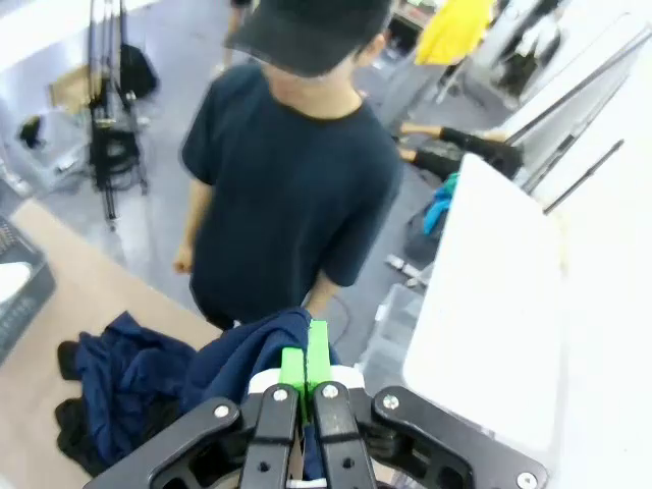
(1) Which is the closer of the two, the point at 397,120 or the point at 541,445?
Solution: That's the point at 541,445.
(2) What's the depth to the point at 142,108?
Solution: It's roughly 228.5 cm from the lens.
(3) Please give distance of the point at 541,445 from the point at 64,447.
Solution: About 126.8 cm, straight-line.
